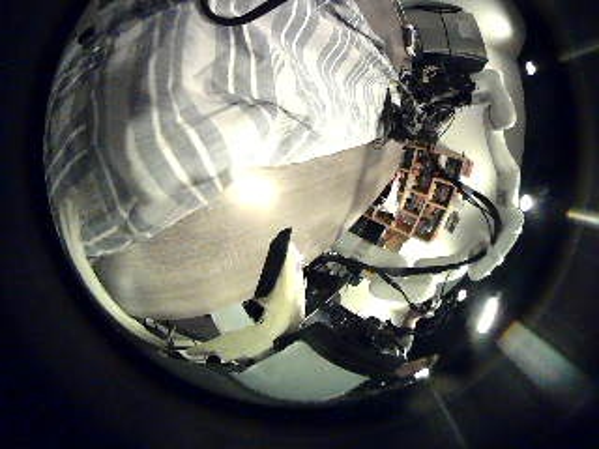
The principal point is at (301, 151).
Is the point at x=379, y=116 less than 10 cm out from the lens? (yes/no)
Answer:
No.
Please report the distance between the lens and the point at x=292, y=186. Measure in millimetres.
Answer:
Roughly 188 mm.
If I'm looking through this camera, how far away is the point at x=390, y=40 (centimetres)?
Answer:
Roughly 34.0 cm.
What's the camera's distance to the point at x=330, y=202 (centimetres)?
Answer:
Roughly 26.9 cm.
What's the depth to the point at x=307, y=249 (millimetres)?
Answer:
Roughly 261 mm.
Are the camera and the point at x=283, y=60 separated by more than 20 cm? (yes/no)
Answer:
No.
